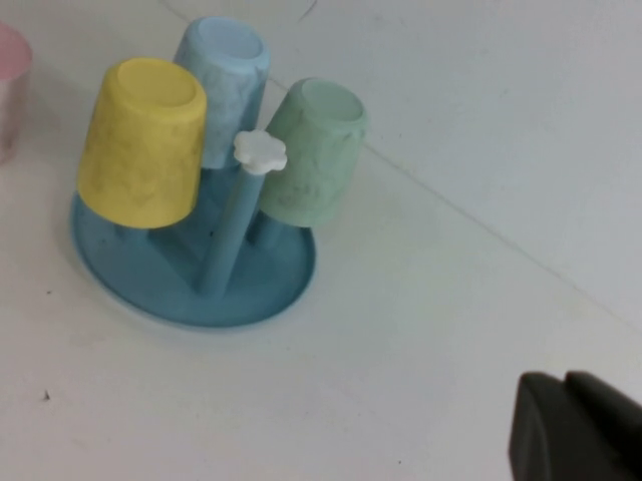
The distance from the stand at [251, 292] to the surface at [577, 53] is three hundred thirty-two millimetres.
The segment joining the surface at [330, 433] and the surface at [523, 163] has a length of three hundred twenty-six millimetres.
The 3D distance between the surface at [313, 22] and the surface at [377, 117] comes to one hundred thirteen millimetres.
